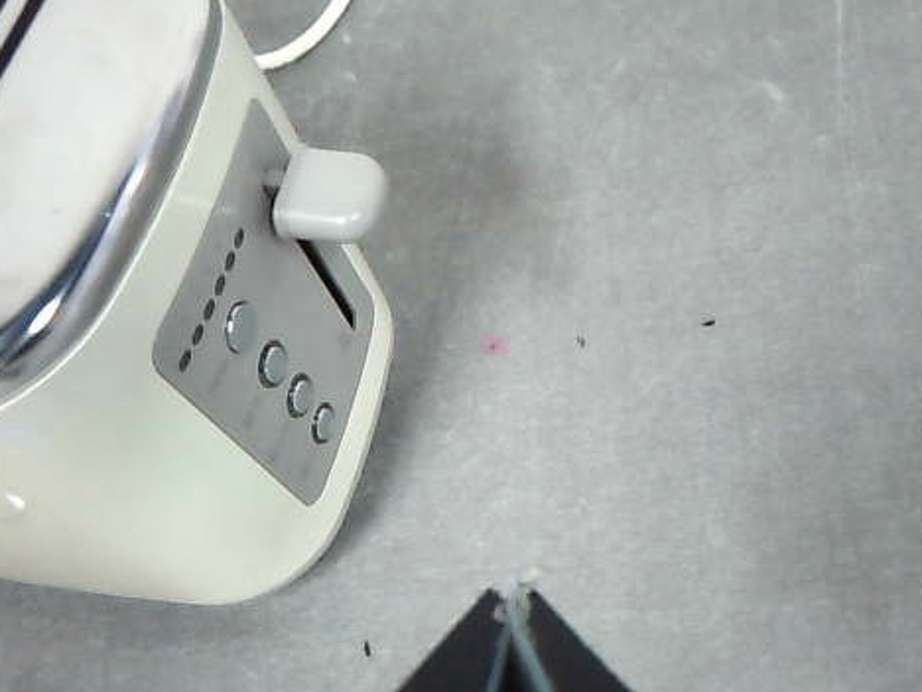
width of the grey lever button in scene (inches): 1.1
depth of the grey lever button (inches): 9.7
